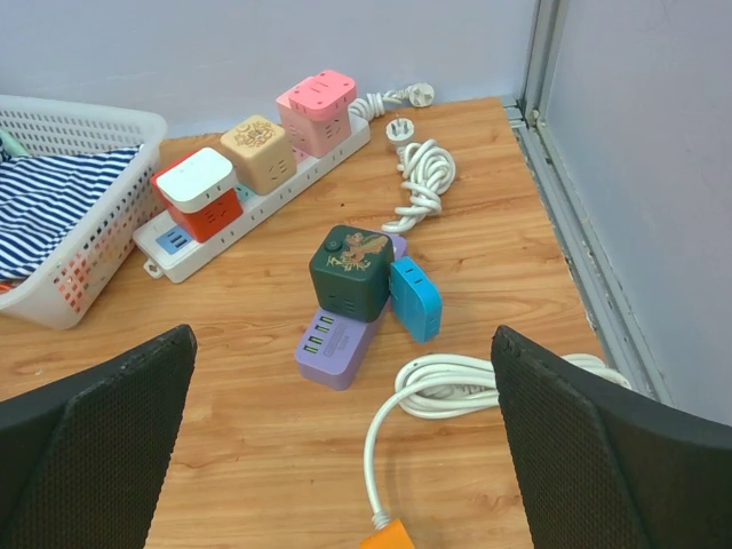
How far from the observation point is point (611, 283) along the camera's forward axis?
502mm

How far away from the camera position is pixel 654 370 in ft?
1.463

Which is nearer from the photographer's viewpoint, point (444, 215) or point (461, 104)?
point (444, 215)

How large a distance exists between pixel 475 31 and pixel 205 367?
0.505 metres

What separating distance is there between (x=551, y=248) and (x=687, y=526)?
46.6 cm

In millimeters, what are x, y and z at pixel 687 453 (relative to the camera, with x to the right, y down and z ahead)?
(39, 22, 59)

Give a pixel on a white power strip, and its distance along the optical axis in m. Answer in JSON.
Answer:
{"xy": [259, 206], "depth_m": 0.540}

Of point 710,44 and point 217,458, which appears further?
point 217,458

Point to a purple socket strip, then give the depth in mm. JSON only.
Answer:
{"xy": [329, 349], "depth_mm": 420}

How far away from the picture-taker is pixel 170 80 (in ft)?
2.071

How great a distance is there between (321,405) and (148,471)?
312mm

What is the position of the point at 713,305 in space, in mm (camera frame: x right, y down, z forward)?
(257, 23, 363)

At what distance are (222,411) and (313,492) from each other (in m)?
0.109

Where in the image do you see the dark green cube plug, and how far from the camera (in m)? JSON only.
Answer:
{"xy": [350, 271], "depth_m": 0.390}

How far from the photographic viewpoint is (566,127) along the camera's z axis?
59.4 cm

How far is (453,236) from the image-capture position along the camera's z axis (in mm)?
523

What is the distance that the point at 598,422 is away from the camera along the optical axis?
82 millimetres

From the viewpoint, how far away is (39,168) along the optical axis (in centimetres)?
59.3

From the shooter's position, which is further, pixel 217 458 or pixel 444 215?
pixel 444 215

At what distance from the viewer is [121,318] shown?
50.0cm
